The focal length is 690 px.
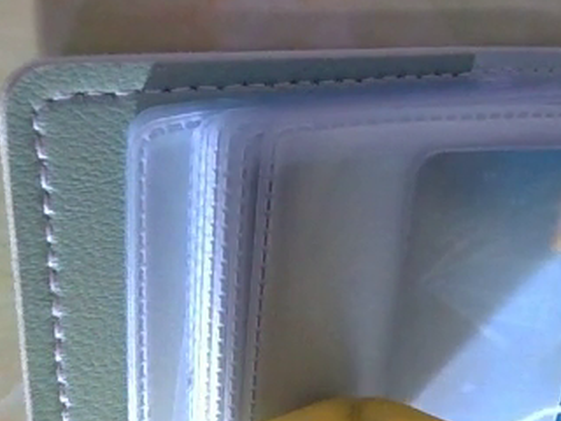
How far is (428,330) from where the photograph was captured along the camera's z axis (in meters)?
0.09

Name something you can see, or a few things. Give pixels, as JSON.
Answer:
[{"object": "clear sleeves", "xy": [312, 265]}]

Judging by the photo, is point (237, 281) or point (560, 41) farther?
point (560, 41)

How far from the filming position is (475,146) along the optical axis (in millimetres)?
82

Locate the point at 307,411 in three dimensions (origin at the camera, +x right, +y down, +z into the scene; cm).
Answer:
(0.4, 2.5, 8.7)

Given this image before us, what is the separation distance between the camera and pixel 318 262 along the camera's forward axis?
0.262 feet

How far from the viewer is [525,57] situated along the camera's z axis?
0.10 metres

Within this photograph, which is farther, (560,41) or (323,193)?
(560,41)

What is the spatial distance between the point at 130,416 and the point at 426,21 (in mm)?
62

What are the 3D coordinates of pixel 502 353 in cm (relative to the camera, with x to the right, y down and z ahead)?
(3.3, 2.1, 9.9)

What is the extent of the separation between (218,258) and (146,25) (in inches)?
1.03

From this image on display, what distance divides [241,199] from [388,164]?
1.8cm

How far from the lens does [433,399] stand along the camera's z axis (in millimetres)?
99

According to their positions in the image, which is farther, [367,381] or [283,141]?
[367,381]

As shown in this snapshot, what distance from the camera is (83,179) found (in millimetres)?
72

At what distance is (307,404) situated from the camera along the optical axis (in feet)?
0.29

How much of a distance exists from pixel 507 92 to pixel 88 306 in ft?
0.19

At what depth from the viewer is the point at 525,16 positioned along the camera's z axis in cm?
9.4
